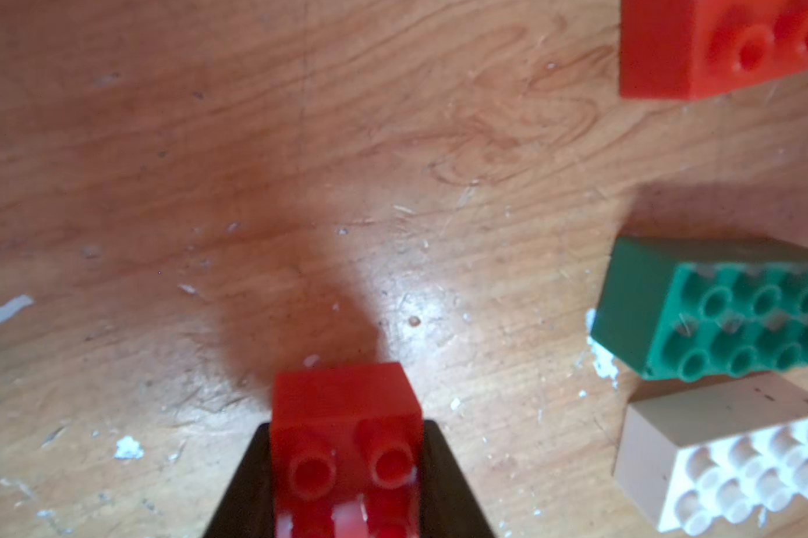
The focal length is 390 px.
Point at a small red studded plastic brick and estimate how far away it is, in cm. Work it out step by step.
Pixel: (346, 414)
Endpoints: (273, 472), (417, 472)
Apparent span = 417 − 273 = 144 px
Physical span ≈ 3.0 cm
Distance from the camera = focal length × physical span ÷ apparent span = 390 × 3.0 ÷ 144 = 8.1 cm
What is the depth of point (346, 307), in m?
0.100
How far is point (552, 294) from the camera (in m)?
0.113
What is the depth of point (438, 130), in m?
0.092
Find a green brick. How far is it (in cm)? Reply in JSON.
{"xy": [707, 306], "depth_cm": 9.9}
